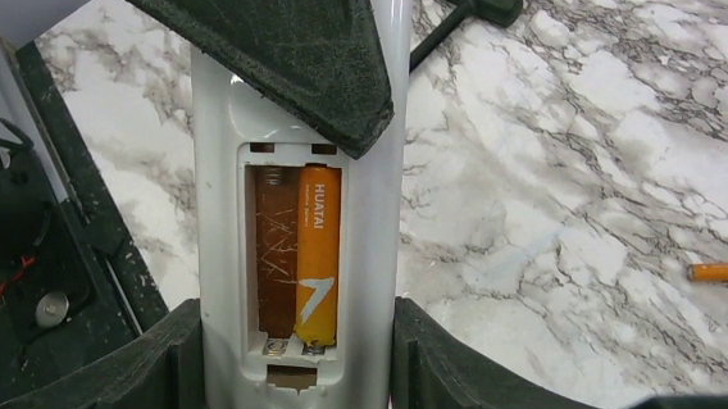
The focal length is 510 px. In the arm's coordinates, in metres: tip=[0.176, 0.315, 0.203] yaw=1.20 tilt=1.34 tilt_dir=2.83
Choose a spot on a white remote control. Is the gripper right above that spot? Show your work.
White remote control: pixel (299, 383)
Going straight down, the gripper lands at: (300, 311)
Offset right in the picture ≈ 0.004 m
Offset up in the picture ≈ -0.024 m
Picture right, in the arm's axes = (cos(yaw), sin(yaw)) = (cos(1.20), sin(1.20)) = (0.362, 0.932)
Picture up, in the arm's axes = (-sin(yaw), cos(yaw)) = (-0.932, 0.362)
Move = offset right * picture right + offset up * picture up = 0.004 * (0.362, 0.932) + (-0.024) * (-0.932, 0.362) = (0.024, -0.005) m
Target = tip + move = (0.176, 0.315) + (0.024, -0.005) = (0.200, 0.310) m
Distance to move = sqrt(0.024^2 + (-0.005)^2) = 0.025 m
Lined up (within 0.02 m)? 0.025 >= 0.02, so no
